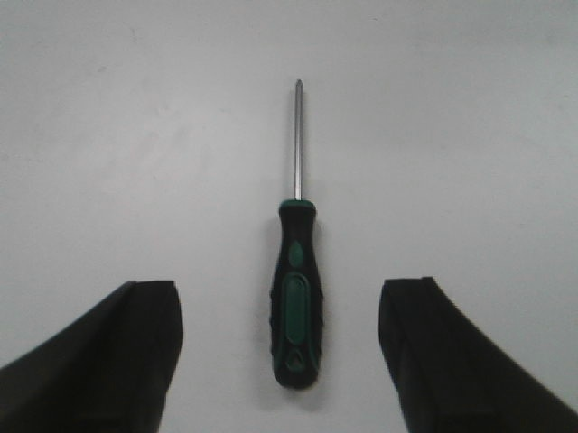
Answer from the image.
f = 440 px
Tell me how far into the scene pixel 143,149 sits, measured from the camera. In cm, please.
32.5 cm.
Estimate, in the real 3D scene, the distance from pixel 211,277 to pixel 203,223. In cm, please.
3.8 cm.
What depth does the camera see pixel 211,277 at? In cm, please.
29.1 cm.
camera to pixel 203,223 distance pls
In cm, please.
30.4 cm.
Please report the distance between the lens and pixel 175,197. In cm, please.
31.1 cm.
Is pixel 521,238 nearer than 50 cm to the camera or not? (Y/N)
Y.
